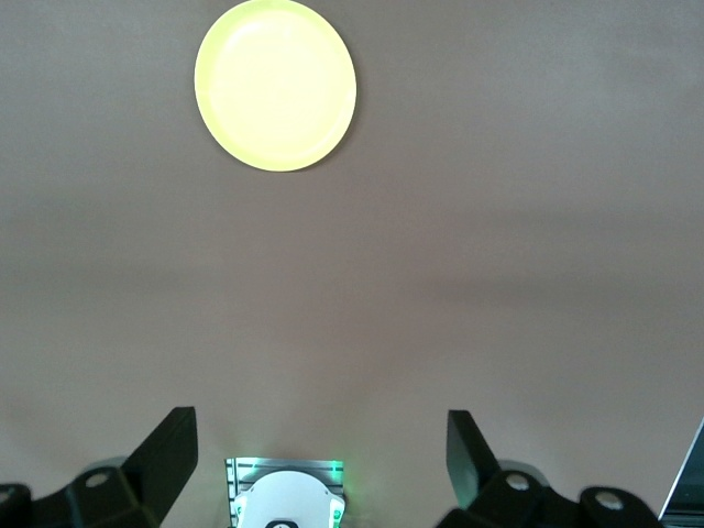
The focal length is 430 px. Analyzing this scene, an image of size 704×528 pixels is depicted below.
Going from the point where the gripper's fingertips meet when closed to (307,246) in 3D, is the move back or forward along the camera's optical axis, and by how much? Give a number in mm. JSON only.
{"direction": "forward", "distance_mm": 409}

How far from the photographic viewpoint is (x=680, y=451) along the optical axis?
704 millimetres

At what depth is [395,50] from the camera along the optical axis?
49.1 cm

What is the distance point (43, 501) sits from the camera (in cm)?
10.6

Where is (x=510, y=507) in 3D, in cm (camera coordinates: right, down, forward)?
(3.5, 5.5, 9.5)

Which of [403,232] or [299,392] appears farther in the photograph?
[299,392]

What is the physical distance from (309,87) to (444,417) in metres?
0.523

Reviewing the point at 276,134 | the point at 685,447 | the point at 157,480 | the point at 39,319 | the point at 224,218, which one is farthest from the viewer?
the point at 685,447

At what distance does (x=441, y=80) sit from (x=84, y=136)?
0.442 m

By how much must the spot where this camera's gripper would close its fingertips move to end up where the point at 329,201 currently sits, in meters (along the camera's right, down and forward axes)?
(-0.022, -0.142, 0.388)

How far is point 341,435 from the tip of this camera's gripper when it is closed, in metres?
0.564

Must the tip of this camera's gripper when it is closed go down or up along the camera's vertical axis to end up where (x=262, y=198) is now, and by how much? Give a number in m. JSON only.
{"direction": "up", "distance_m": 0.147}

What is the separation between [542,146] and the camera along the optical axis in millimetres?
529

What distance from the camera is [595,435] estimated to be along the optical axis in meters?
0.690

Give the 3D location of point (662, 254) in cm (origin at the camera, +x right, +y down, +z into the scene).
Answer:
(42.5, -1.5, 58.1)

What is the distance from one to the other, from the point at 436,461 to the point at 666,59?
649mm

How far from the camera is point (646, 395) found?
2.177 feet

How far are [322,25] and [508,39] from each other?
21.4 cm

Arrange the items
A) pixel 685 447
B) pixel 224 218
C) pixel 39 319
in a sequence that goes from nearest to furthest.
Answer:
pixel 224 218 → pixel 39 319 → pixel 685 447

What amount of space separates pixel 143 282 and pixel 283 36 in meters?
0.370

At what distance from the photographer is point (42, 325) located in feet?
2.004

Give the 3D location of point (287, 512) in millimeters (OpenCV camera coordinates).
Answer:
(-102, 374, 641)

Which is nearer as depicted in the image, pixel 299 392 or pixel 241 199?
pixel 241 199

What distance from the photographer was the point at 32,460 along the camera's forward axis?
699 millimetres

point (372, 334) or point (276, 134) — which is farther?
point (372, 334)

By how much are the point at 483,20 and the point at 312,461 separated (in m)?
0.681

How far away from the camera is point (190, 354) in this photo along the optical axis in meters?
0.630
